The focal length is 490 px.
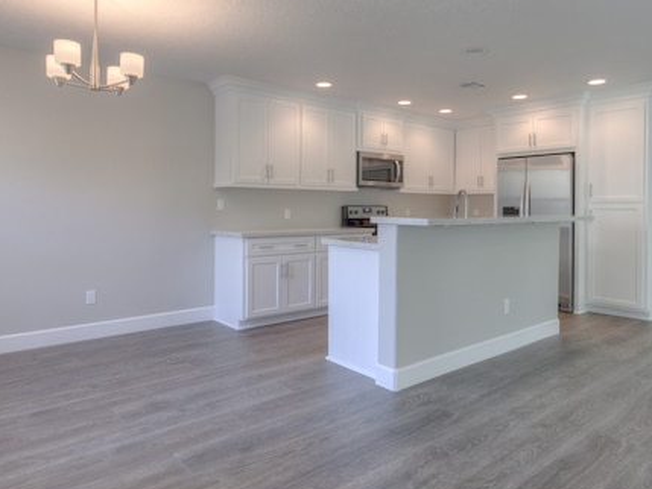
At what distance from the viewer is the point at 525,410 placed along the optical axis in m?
2.74

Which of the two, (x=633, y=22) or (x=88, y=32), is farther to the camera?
(x=88, y=32)

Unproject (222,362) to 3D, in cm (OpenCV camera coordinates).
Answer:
(-75, 86, 373)

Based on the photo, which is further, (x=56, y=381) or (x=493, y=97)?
(x=493, y=97)

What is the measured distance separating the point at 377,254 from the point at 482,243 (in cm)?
87

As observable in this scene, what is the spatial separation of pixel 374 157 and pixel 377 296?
2.92 metres

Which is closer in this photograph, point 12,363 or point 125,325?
point 12,363

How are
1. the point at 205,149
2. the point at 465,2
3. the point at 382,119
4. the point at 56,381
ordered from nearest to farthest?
the point at 465,2 < the point at 56,381 < the point at 205,149 < the point at 382,119

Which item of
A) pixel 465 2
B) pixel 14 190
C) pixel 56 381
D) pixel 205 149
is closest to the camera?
pixel 465 2

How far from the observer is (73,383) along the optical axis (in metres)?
3.35

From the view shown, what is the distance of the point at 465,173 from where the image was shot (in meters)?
6.64

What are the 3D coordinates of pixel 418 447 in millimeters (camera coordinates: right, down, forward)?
(450, 970, 2369)

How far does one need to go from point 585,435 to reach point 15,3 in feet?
13.3

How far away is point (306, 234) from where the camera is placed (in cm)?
496

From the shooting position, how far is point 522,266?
3.95 metres

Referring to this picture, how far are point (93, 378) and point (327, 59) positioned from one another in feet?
9.58

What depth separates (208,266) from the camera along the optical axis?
5053 millimetres

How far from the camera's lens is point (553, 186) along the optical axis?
5.25 meters

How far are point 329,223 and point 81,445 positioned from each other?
12.5 ft

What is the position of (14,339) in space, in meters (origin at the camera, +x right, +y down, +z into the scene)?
(-2.44, 0.74, 4.10)

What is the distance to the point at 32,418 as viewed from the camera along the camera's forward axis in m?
2.84

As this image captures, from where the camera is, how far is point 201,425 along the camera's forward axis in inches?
106

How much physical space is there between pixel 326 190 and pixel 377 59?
1.93 metres
